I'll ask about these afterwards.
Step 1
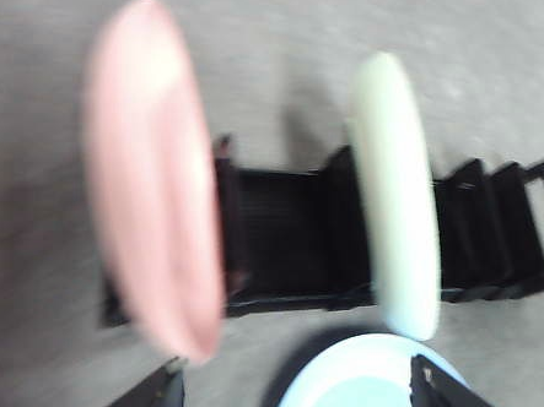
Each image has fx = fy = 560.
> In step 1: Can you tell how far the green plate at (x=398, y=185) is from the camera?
12.2 inches
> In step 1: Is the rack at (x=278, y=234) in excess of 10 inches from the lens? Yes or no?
Yes
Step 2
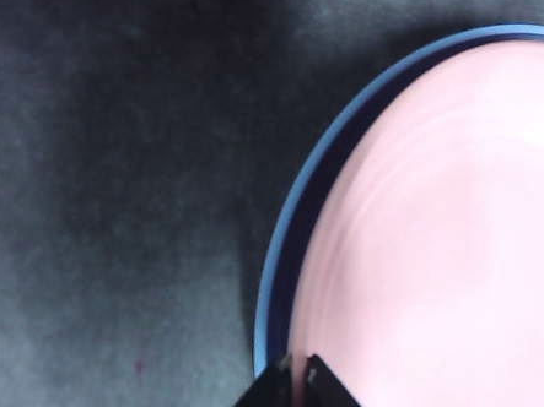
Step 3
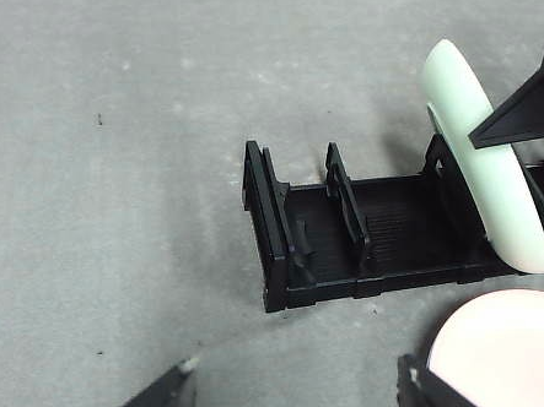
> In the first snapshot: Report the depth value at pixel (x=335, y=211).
17.3 inches
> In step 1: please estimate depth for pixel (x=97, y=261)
15.2 inches
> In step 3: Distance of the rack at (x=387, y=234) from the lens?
19.5 inches
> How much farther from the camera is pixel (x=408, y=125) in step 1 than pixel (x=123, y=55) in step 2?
5.8 inches
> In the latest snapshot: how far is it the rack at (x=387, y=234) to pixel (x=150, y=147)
9.5 inches
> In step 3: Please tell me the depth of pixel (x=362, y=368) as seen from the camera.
16.7 inches
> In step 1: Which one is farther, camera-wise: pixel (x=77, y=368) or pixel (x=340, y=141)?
Pixel (x=340, y=141)
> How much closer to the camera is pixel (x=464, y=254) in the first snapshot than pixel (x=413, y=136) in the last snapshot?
4.0 inches
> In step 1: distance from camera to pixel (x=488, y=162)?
23.2 inches
